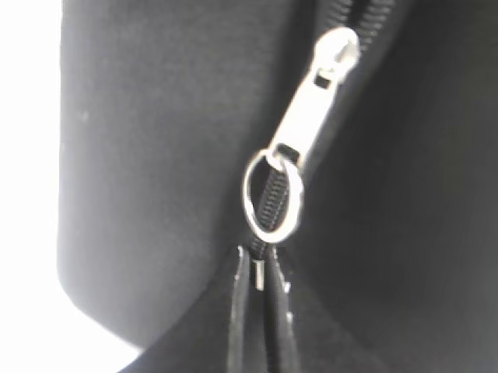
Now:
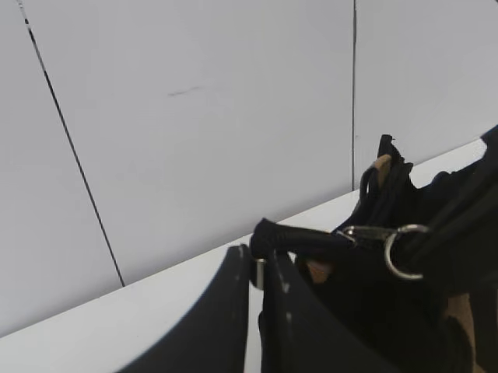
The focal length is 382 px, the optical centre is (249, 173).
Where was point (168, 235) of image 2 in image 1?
out of view
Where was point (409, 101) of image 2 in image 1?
out of view
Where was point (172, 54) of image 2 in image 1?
out of view
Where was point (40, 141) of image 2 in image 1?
out of view
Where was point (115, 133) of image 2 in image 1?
out of view
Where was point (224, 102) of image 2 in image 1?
out of view
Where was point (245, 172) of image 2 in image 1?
out of view
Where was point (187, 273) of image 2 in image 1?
out of view
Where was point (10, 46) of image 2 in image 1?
out of view
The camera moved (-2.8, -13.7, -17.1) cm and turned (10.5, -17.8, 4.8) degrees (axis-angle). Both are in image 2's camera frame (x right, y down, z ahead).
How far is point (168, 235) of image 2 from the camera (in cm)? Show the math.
In image 1: out of view, so can't triangulate
Depth by eye ≈ 50.7 cm
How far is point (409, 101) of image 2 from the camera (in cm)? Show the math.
In image 1: out of view, so can't triangulate
Depth by eye ≈ 60.5 cm
